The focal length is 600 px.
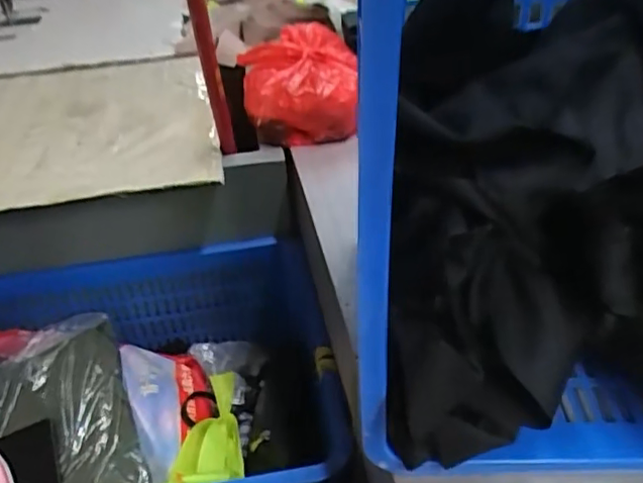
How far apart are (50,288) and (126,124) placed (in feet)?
0.881

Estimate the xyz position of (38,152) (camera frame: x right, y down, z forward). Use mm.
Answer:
(-407, -129, 857)

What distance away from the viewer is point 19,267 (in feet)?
2.740

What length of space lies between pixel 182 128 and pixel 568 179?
0.637m

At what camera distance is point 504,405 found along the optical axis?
430mm

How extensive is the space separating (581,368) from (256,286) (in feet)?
1.826

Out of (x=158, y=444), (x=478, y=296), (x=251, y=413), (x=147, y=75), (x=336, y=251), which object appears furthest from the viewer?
(x=147, y=75)

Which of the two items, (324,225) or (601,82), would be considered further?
(324,225)

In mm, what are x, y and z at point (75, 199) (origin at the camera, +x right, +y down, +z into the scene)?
(-315, -54, 761)

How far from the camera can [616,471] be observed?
45.1cm

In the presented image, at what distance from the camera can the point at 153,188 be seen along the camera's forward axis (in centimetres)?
78.3

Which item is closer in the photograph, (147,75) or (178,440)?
(178,440)

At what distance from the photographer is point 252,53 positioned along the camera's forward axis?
3.066ft

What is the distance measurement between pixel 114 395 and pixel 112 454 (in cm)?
8.6

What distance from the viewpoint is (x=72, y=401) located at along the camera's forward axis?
0.792 m

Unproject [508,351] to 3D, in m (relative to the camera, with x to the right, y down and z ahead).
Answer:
(0.132, 0.077, 0.420)

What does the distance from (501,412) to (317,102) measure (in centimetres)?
52.8

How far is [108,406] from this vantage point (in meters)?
0.810

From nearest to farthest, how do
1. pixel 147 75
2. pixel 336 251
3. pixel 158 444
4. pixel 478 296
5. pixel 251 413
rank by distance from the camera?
pixel 478 296, pixel 336 251, pixel 158 444, pixel 251 413, pixel 147 75

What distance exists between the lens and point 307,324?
3.249ft

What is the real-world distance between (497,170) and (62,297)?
715mm

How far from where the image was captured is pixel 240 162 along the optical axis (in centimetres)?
85.7
